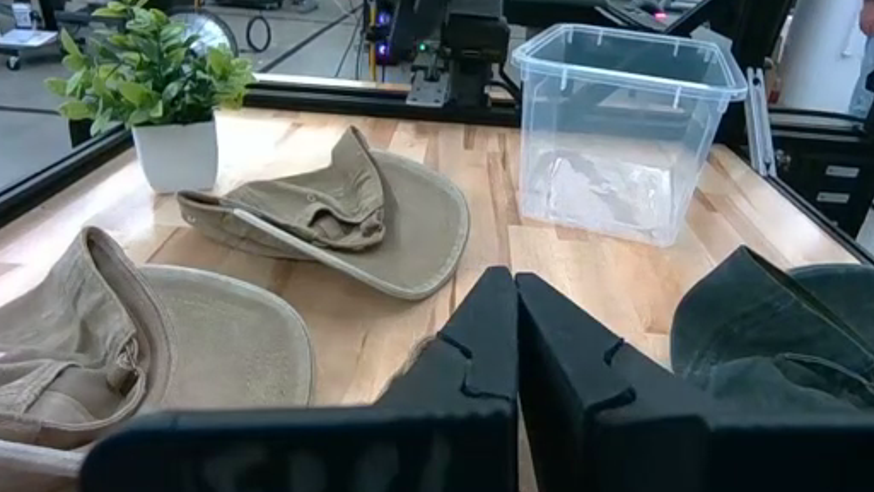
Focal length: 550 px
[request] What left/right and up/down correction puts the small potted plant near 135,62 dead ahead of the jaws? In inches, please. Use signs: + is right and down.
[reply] -10.9, -0.3
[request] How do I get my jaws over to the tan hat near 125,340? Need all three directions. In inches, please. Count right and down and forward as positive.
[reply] -7.3, 4.3, 5.5
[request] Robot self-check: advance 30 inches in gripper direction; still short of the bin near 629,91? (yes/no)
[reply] no
